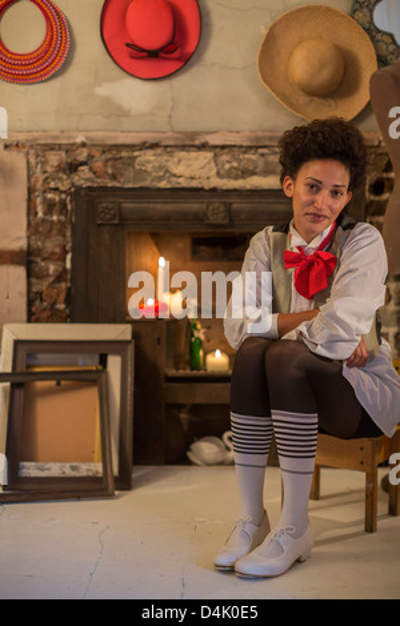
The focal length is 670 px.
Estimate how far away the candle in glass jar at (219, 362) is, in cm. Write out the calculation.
Opposite edges: (205, 360), (229, 360)
Actual size ≈ 11.7 cm
Size in pixels = 229 − 205 = 24 px
Distance from the camera = focal length × actual size / size in pixels = 670 × 11.7 / 24 = 326.6 cm
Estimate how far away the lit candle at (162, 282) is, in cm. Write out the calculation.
Opposite edges: (162, 256), (161, 301)
Actual size ≈ 22.5 cm
Size in pixels = √((162 − 161)² + (301 − 256)²) = 45 px
Distance from the camera = focal length × actual size / size in pixels = 670 × 22.5 / 45 = 335.0 cm
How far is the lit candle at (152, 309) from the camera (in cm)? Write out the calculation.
Opposite edges: (139, 308), (169, 308)
Actual size ≈ 14.4 cm
Size in pixels = 169 − 139 = 30 px
Distance from the camera = focal length × actual size / size in pixels = 670 × 14.4 / 30 = 321.6 cm
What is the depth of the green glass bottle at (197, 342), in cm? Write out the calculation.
Opposite edges: (196, 319), (196, 371)
Actual size ≈ 25.7 cm
Size in pixels = 371 − 319 = 52 px
Distance from the camera = focal length × actual size / size in pixels = 670 × 25.7 / 52 = 331.1 cm
